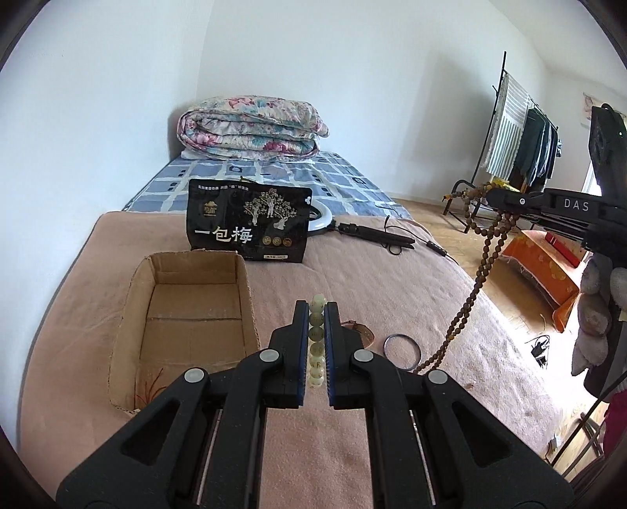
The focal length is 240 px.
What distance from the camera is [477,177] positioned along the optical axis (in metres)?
1.729

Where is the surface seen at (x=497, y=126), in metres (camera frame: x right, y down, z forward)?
(1.508, -0.993, 1.369)

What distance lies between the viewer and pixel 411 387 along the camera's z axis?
6.4cm

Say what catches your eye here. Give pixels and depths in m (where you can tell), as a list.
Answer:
- pink blanket [392, 282]: 0.493 m
- pale bead bracelet [316, 341]
- cardboard box [133, 298]: 0.265 m

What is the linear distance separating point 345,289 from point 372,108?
5.256 ft

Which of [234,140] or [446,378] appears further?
[234,140]

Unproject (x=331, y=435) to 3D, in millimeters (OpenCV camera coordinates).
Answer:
(20, 223, 220)

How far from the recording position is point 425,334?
0.380m

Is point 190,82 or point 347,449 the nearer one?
point 347,449

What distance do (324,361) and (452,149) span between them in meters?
2.374

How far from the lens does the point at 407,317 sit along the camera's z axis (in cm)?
41.0

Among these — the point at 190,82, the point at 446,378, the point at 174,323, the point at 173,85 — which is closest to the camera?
the point at 446,378

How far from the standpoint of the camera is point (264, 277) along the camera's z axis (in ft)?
1.430

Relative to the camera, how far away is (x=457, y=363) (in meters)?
0.329

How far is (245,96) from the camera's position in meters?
0.986

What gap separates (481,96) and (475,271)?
1.737 meters

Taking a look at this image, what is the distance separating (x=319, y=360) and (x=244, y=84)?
1.657 metres

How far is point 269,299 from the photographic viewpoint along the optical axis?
0.393 m
